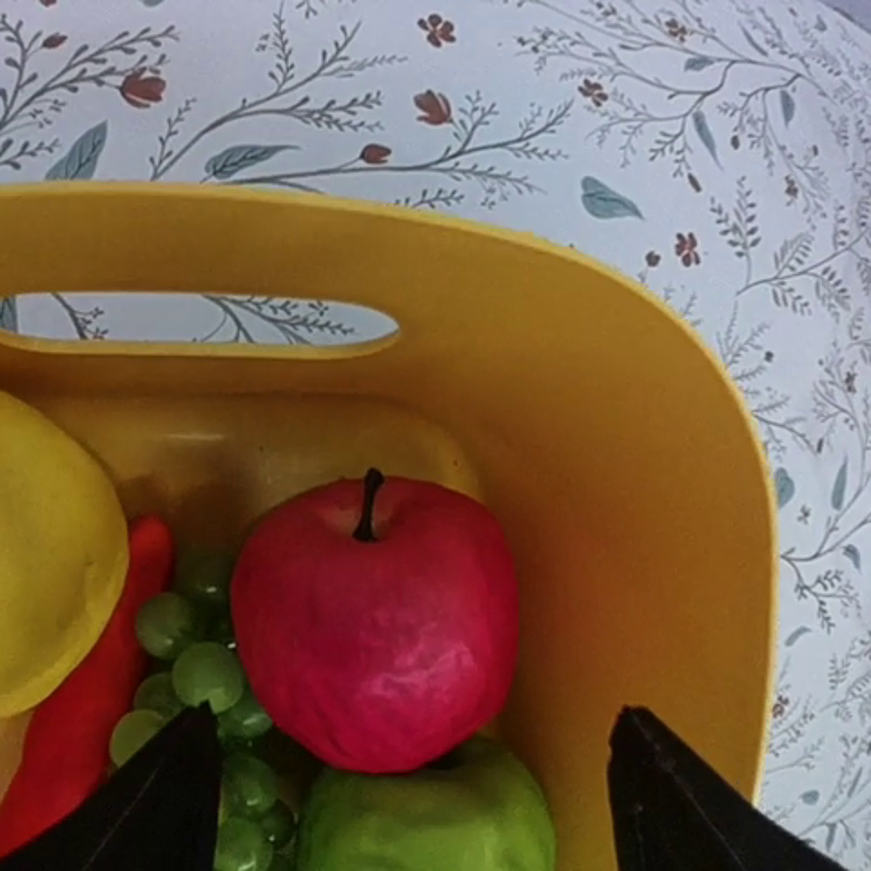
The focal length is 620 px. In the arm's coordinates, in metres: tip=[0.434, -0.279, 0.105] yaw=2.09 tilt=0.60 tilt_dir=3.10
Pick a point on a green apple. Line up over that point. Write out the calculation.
Green apple: pixel (401, 817)
Going straight down, the gripper lands at: (364, 683)
Offset right in the picture ≈ 0.010 m
Offset up in the picture ≈ -0.040 m
Picture right, in the arm's axes = (cos(yaw), sin(yaw)) = (cos(2.09), sin(2.09)) = (-0.496, 0.868)
Picture up, in the arm's axes = (-sin(yaw), cos(yaw)) = (-0.868, -0.496)
Move = offset right · picture right + offset up · picture up = 0.010 · (-0.496, 0.868) + (-0.040) · (-0.868, -0.496) = (0.030, 0.029) m
Target = tip + move = (0.434, -0.279) + (0.030, 0.029) = (0.464, -0.250) m
Length of the move = √(0.030² + 0.029²) = 0.042 m
Already lined up (within 0.02 m)? 0.042 ≥ 0.02, so no
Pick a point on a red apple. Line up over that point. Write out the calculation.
Red apple: pixel (372, 617)
Going straight down, the gripper lands at: (364, 683)
Offset right in the picture ≈ 0.003 m
Offset up in the picture ≈ 0.015 m
Picture right, in the arm's axes = (cos(yaw), sin(yaw)) = (cos(2.09), sin(2.09)) = (-0.496, 0.868)
Picture up, in the arm's axes = (-sin(yaw), cos(yaw)) = (-0.868, -0.496)
Move = offset right · picture right + offset up · picture up = 0.003 · (-0.496, 0.868) + 0.015 · (-0.868, -0.496) = (-0.015, -0.005) m
Target = tip + move = (0.434, -0.279) + (-0.015, -0.005) = (0.419, -0.284) m
Length of the move = √((-0.015)² + (-0.005)²) = 0.016 m
Already lined up (within 0.02 m)? 0.016 < 0.02, so yes
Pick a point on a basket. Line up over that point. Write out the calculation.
Basket: pixel (636, 474)
Going straight down, the gripper lands at: (364, 683)
Offset right in the picture ≈ 0.054 m
Offset up in the picture ≈ 0.044 m
Picture right, in the arm's axes = (cos(yaw), sin(yaw)) = (cos(2.09), sin(2.09)) = (-0.496, 0.868)
Picture up, in the arm's axes = (-sin(yaw), cos(yaw)) = (-0.868, -0.496)
Move = offset right · picture right + offset up · picture up = 0.054 · (-0.496, 0.868) + 0.044 · (-0.868, -0.496) = (-0.065, 0.025) m
Target = tip + move = (0.434, -0.279) + (-0.065, 0.025) = (0.369, -0.254) m
Length of the move = √((-0.065)² + 0.025²) = 0.070 m
Already lined up (within 0.02 m)? 0.070 ≥ 0.02, so no
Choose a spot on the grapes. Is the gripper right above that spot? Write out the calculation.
Grapes: pixel (191, 674)
Going straight down, the gripper lands at: (364, 683)
Offset right in the picture ≈ -0.037 m
Offset up in the picture ≈ -0.006 m
Picture right, in the arm's axes = (cos(yaw), sin(yaw)) = (cos(2.09), sin(2.09)) = (-0.496, 0.868)
Picture up, in the arm's axes = (-sin(yaw), cos(yaw)) = (-0.868, -0.496)
Move = offset right · picture right + offset up · picture up = -0.037 · (-0.496, 0.868) + (-0.006) · (-0.868, -0.496) = (0.024, -0.029) m
Target = tip + move = (0.434, -0.279) + (0.024, -0.029) = (0.458, -0.308) m
Length of the move = √(0.024² + (-0.029)²) = 0.038 m
Lined up (within 0.02 m)? 0.038 ≥ 0.02, so no
